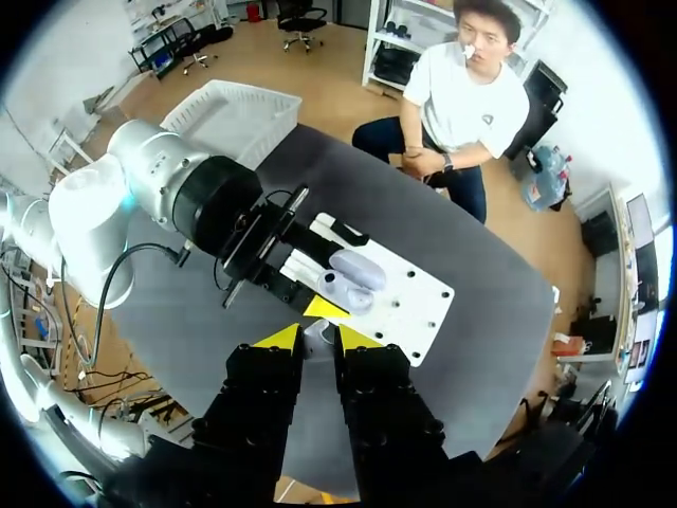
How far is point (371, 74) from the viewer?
1.477 metres

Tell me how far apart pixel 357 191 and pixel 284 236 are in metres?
0.275

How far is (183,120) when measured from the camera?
467 mm

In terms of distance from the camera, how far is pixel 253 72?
1.704m

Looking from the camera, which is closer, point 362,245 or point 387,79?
point 362,245

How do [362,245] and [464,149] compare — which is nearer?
[362,245]

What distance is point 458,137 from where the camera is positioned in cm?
70.0

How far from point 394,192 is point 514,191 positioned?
1.726 m

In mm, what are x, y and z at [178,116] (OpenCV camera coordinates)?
(-411, -361, 443)

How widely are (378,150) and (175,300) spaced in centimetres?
87.2

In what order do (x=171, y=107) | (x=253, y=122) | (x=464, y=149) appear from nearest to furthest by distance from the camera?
(x=253, y=122) → (x=464, y=149) → (x=171, y=107)

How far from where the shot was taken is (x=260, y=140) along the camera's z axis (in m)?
0.391

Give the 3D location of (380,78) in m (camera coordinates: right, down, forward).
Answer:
(0.460, -1.429, 1.473)

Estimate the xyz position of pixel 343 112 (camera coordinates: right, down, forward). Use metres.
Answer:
(0.131, -1.032, 1.504)

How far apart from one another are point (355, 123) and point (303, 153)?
126.3cm

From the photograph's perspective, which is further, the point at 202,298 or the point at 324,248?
the point at 202,298

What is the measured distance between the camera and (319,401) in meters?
0.319

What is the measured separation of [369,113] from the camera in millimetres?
1508

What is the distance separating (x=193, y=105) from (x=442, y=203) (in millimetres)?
707

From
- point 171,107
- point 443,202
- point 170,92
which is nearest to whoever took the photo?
point 443,202

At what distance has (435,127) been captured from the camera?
762mm

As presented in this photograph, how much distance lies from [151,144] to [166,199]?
75 mm

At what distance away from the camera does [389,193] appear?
436 millimetres
